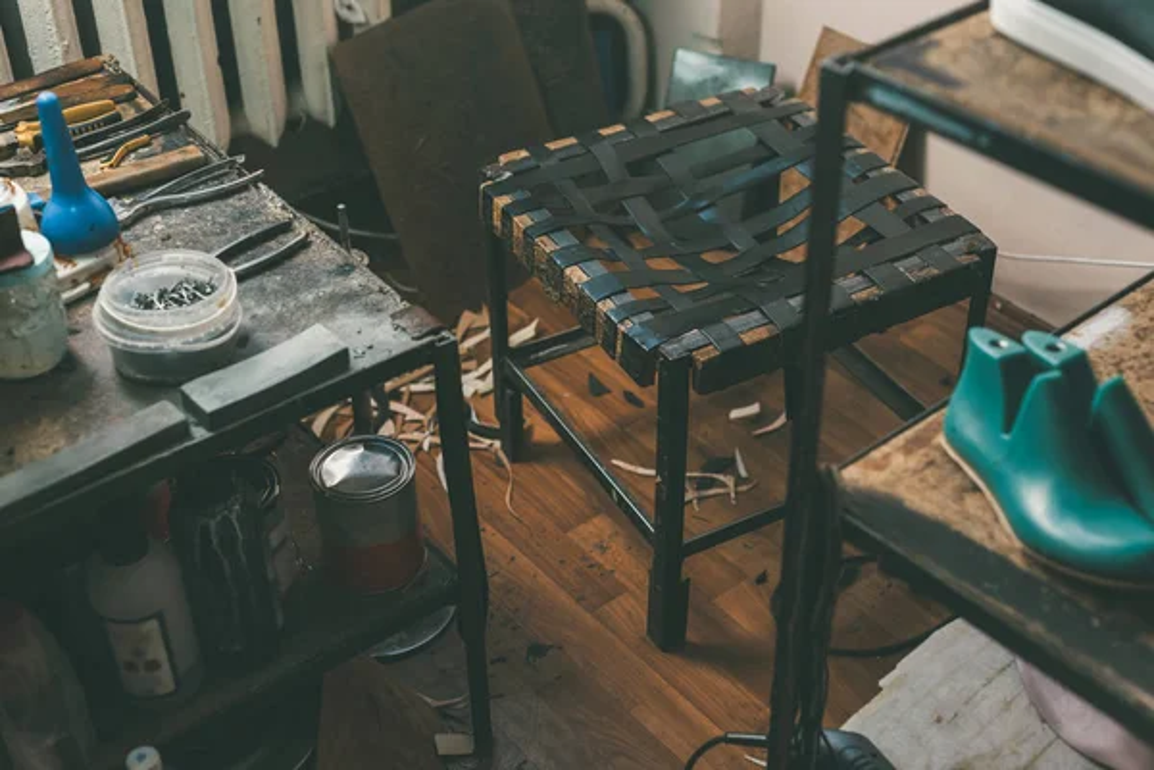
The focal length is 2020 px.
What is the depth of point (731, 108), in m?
2.160
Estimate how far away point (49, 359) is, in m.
1.583
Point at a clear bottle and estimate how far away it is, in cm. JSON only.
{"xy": [145, 613], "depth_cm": 161.9}
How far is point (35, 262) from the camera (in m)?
1.532
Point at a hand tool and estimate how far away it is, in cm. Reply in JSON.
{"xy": [181, 197], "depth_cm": 178.2}
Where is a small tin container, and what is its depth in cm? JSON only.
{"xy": [368, 513], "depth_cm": 172.5}
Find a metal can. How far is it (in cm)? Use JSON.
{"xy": [229, 557], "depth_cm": 163.6}
